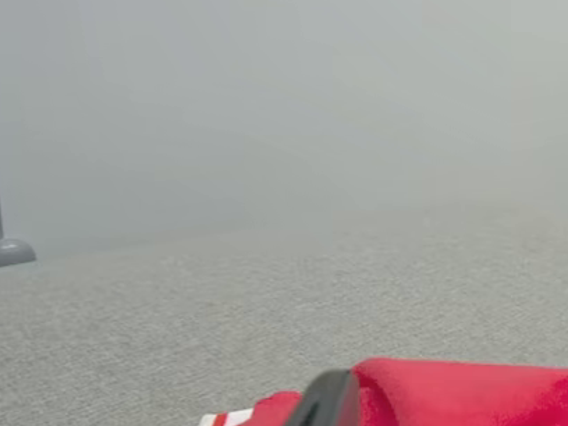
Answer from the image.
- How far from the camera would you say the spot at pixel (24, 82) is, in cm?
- 56.3 centimetres
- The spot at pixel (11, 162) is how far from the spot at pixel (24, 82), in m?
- 0.058 metres
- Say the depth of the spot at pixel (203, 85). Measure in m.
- 0.627 metres
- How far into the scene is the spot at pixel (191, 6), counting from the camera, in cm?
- 59.9 centimetres
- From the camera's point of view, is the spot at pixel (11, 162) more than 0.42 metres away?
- yep
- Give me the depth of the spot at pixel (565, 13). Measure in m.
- 0.777 metres
